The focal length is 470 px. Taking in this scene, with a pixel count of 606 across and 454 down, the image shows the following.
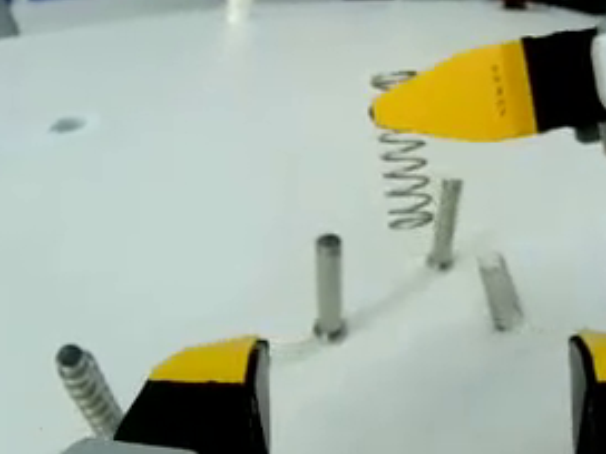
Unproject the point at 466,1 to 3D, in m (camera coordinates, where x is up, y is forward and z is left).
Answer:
(0.742, 1.360, -0.529)

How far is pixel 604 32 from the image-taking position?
93 mm

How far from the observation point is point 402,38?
795mm

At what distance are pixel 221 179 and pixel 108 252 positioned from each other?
0.115m

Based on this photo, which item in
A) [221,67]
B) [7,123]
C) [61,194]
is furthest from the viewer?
[221,67]

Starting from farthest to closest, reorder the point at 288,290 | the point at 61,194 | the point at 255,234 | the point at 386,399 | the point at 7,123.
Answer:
the point at 7,123
the point at 61,194
the point at 255,234
the point at 288,290
the point at 386,399

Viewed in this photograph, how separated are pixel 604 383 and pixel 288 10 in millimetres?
1111

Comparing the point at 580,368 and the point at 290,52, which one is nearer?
the point at 580,368

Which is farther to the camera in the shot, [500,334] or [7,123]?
[7,123]

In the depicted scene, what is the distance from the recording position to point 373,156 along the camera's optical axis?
1.308 feet

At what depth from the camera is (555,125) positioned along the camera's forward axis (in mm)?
109

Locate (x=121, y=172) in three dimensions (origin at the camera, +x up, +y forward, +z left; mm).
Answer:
(37, 371, 151)

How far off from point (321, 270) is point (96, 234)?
0.176 metres

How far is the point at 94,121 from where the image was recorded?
45.8cm

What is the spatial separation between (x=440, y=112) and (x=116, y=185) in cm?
29.6

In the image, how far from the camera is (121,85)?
55.0 cm

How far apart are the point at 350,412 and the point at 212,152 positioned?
0.884ft

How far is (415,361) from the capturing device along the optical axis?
21.8 centimetres

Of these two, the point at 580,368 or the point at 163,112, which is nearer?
the point at 580,368

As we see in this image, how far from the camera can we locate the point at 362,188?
354 mm

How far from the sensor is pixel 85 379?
150 millimetres

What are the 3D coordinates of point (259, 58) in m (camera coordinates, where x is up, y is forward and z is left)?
(0.239, 0.655, 0.069)

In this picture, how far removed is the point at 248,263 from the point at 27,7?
80.85 inches
